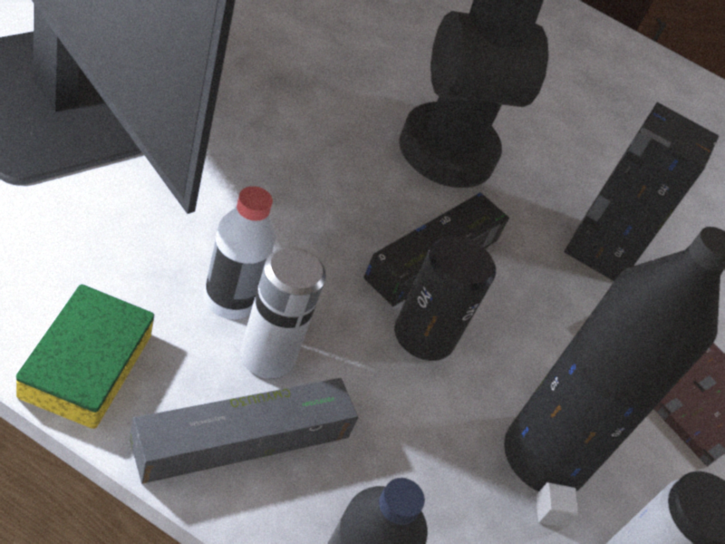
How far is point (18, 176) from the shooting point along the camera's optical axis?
944 mm

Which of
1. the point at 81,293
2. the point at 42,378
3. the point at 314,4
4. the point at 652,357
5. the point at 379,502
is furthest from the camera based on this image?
the point at 314,4

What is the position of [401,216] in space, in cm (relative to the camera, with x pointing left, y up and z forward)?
(-4.4, 6.3, 106.7)

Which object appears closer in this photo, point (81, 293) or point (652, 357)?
point (652, 357)

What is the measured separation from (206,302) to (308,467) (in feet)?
0.642

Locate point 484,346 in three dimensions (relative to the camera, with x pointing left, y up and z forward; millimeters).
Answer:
(-126, -77, 974)

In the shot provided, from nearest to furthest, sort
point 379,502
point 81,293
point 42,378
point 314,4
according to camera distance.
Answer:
point 379,502
point 42,378
point 81,293
point 314,4

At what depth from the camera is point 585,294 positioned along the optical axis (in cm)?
106.4

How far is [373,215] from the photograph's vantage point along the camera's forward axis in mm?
1057

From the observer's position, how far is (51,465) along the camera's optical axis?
1.689 meters

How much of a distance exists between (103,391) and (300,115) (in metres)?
0.474

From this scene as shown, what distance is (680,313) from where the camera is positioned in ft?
2.286

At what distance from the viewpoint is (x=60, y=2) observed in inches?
34.79

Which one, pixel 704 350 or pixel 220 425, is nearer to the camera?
pixel 704 350

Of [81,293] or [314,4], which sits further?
[314,4]

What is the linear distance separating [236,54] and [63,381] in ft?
1.786

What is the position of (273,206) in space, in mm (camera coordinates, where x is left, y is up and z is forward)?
(97, 72, 1024)

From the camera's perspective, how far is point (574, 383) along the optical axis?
78.2 cm

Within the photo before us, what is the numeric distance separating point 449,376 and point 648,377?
246 mm

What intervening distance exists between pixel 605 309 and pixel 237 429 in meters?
0.318

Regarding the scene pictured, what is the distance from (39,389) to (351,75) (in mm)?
614

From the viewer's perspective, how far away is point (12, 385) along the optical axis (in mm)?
805

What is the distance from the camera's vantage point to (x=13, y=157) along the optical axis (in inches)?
37.72
